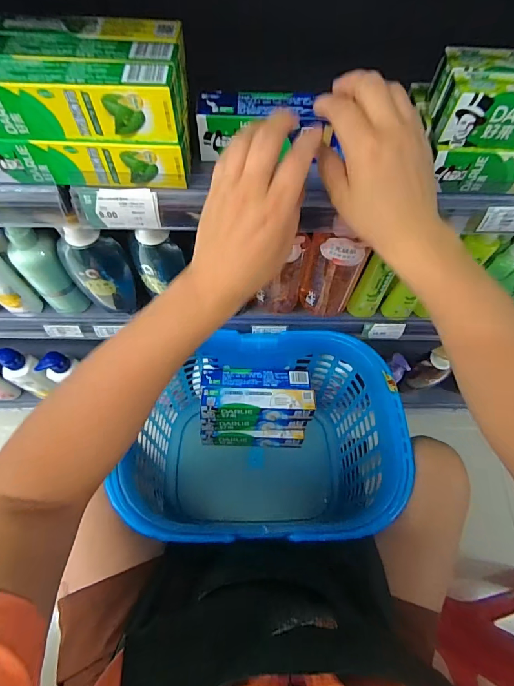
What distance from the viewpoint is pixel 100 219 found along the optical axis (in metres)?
0.377

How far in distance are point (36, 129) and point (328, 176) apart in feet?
0.827

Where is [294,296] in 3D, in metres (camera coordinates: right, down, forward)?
(0.061, -0.075, 0.599)

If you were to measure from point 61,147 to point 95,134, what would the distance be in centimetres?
3.5

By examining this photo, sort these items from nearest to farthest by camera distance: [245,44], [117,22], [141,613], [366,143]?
[366,143]
[117,22]
[141,613]
[245,44]

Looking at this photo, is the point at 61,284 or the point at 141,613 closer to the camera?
the point at 141,613

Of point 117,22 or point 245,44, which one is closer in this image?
point 117,22

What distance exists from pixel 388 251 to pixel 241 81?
0.415 meters

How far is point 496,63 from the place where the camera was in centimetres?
31.8

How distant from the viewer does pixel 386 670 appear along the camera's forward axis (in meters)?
0.418

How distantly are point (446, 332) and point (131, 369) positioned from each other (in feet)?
0.811

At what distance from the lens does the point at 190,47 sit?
50.3cm

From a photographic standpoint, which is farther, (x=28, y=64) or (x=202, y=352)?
(x=202, y=352)

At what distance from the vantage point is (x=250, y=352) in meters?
0.641

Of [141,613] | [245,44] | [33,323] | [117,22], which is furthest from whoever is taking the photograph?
[33,323]

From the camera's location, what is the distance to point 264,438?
28.16 inches

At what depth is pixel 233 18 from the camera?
48.7 centimetres

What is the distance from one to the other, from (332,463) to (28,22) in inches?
29.85

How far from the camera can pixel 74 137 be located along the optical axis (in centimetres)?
32.1

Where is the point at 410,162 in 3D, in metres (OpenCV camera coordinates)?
(0.111, -0.130, 0.266)

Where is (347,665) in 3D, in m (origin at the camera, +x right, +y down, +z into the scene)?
(0.105, 0.372, 0.425)

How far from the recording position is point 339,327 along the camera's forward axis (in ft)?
2.089

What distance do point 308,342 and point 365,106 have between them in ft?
1.330
